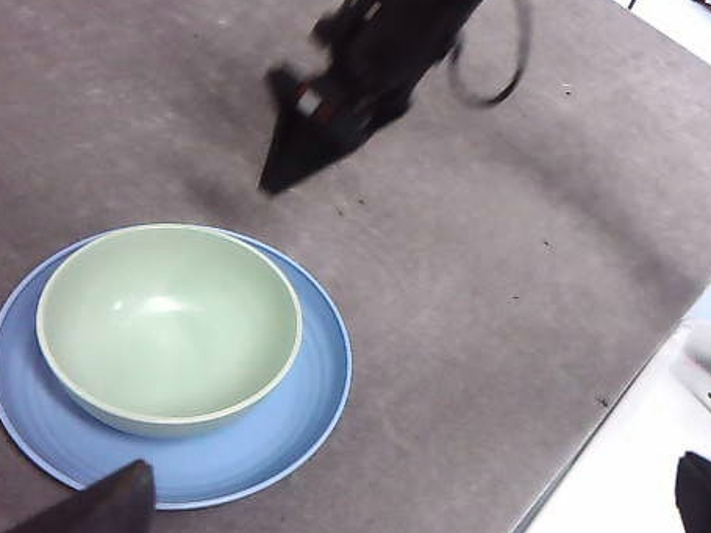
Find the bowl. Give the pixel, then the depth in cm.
164,322, 45.6 centimetres
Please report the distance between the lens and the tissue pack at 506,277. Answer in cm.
Tissue pack not visible
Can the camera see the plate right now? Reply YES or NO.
YES
